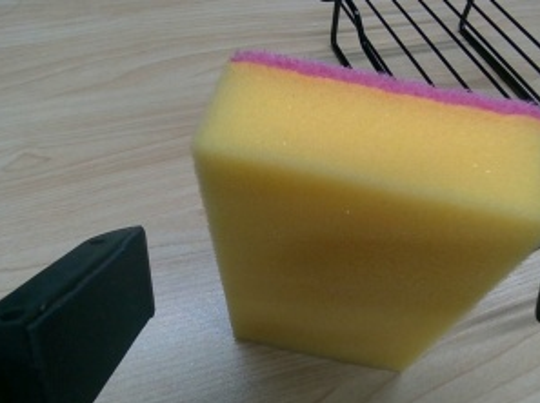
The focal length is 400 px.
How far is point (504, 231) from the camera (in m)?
0.073
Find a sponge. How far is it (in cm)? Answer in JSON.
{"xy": [379, 189], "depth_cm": 7.2}
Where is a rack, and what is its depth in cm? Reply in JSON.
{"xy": [468, 42], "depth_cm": 29.7}
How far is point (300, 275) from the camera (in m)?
0.102
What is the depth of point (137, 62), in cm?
25.1
